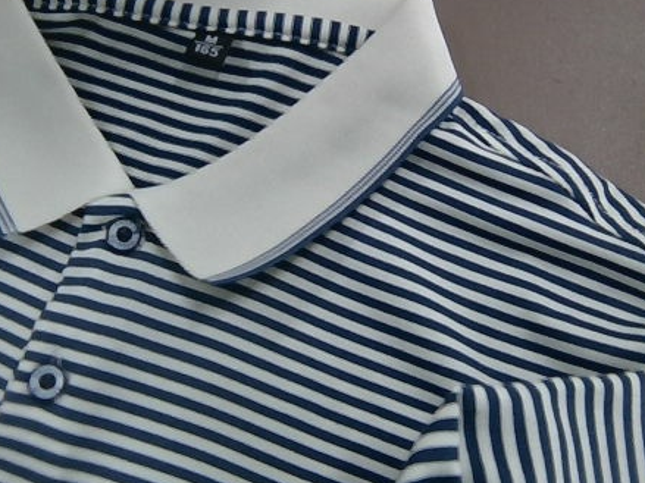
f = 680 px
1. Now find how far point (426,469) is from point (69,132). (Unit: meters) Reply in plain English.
Point (69,132) and point (426,469) sit about 0.156 m from each other.
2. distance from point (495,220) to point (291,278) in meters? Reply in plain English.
Between point (495,220) and point (291,278), the distance is 0.070 m.
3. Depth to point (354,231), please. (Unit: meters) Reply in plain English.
Point (354,231) lies at roughly 0.223 m from the camera.
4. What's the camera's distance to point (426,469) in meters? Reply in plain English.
Point (426,469) is at a depth of 0.185 m.
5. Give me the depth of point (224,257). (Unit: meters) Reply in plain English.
The z-distance from the camera to point (224,257) is 0.215 m.
